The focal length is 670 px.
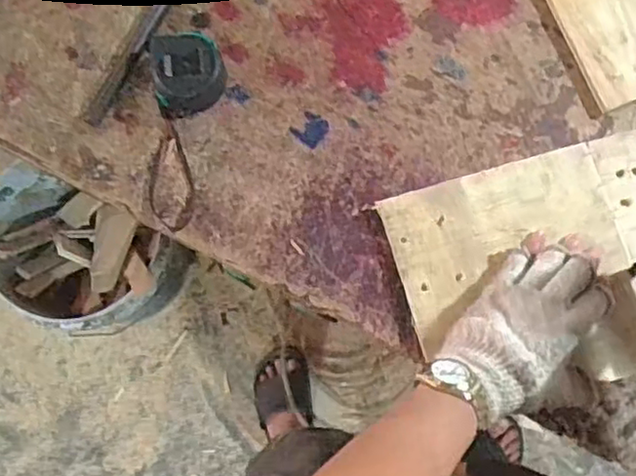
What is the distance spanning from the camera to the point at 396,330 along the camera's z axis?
22.02 inches

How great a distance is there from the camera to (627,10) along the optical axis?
23.23 inches

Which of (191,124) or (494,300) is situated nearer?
(494,300)

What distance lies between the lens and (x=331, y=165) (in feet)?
1.911

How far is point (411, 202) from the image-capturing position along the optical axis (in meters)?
0.565

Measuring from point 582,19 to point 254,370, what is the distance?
0.874 m

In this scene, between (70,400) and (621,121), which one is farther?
(70,400)

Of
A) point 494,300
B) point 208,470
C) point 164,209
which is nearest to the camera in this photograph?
point 494,300

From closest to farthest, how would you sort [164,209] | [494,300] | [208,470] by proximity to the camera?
[494,300] → [164,209] → [208,470]

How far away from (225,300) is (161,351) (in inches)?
5.93

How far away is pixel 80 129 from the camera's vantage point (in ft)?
1.917

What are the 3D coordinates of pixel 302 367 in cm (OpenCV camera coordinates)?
(-2.8, 23.9, 124.4)

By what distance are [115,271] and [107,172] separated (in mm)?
487

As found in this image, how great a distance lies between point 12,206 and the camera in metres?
1.025

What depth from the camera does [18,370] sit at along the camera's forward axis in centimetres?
122.8

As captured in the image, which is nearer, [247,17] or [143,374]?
[247,17]

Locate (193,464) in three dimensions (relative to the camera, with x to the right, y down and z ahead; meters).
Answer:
(-0.227, 0.413, 1.228)

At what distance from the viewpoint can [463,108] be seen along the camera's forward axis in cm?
58.8

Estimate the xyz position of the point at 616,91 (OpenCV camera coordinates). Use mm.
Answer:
(257, -126, 579)

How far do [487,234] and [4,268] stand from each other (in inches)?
29.87

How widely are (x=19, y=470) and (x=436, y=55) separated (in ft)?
3.466

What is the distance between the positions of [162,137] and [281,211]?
0.122 m

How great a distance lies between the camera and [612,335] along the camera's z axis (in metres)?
0.541
